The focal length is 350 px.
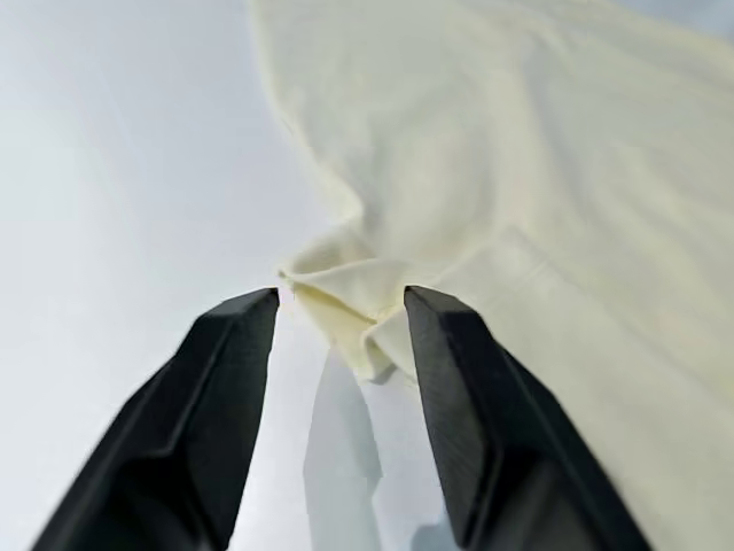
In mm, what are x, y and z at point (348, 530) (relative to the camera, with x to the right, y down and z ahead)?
(-5, 71, 103)

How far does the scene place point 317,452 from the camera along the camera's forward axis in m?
0.115

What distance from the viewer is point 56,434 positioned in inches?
4.74

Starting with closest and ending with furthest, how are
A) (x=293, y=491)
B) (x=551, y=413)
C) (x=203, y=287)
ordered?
(x=551, y=413)
(x=293, y=491)
(x=203, y=287)

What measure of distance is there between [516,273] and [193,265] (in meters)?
0.144

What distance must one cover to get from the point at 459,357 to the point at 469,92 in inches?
9.06

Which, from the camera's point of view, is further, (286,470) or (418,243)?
(418,243)

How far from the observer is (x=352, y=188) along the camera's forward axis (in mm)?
182

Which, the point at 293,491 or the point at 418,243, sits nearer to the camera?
the point at 293,491

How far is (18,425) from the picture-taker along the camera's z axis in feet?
0.402

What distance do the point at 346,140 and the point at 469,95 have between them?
9.3 cm

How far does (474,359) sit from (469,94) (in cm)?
22.8

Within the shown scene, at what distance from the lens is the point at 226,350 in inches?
2.60

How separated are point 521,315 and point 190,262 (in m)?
0.145

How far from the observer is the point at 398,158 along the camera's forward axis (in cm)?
19.8

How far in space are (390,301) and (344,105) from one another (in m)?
0.159

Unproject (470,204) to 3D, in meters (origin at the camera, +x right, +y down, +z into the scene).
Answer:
(0.053, -0.044, 0.177)

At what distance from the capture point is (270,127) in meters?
0.216

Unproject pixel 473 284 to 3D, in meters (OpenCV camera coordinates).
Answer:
(0.044, -0.003, 0.143)

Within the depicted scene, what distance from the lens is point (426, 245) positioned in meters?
0.163

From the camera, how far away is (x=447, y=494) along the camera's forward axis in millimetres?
70

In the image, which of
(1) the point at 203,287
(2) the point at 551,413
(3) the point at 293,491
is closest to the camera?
(2) the point at 551,413
